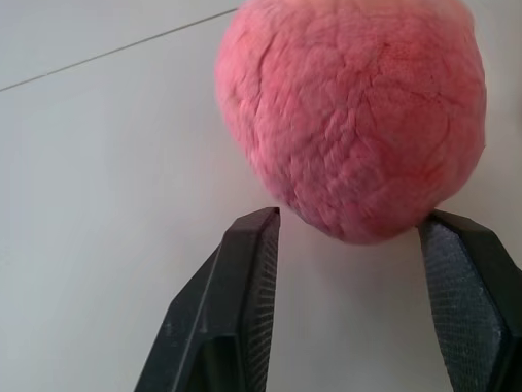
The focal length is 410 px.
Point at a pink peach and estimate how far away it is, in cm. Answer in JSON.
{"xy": [352, 97], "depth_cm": 7.6}
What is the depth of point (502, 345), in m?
0.061
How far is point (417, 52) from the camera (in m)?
0.079
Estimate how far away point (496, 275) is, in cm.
6.9
